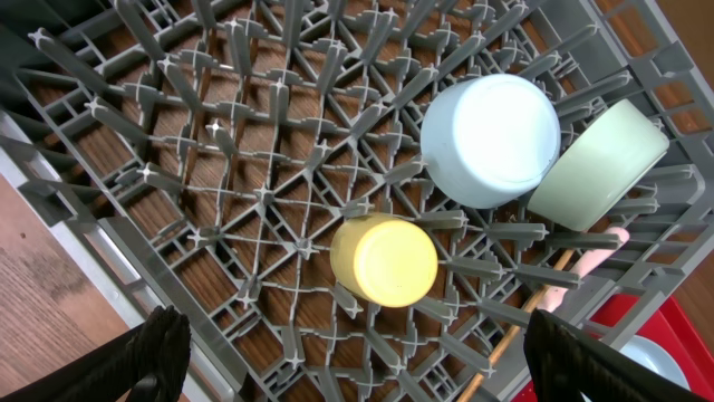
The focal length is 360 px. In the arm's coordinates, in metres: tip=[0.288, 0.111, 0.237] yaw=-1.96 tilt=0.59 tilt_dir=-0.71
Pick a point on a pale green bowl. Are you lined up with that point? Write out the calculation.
Pale green bowl: pixel (620, 145)
Going straight down, the gripper lands at: (301, 263)
Error right in the picture ≈ 0.217 m
Error up in the picture ≈ 0.091 m
Picture right, in the arm's axes = (cos(yaw), sin(yaw)) = (cos(-1.96), sin(-1.96)) = (-0.379, -0.925)
Picture up, in the arm's axes = (-sin(yaw), cos(yaw)) = (0.925, -0.379)
Move = error right * picture right + error up * picture up = 0.217 * (-0.379, -0.925) + 0.091 * (0.925, -0.379) = (0.002, -0.235) m
Target = tip + move = (0.288, 0.111) + (0.002, -0.235) = (0.290, -0.124) m
Length of the move = sqrt(0.002^2 + (-0.235)^2) = 0.235 m
Lined up (within 0.02 m)? 0.235 >= 0.02, so no
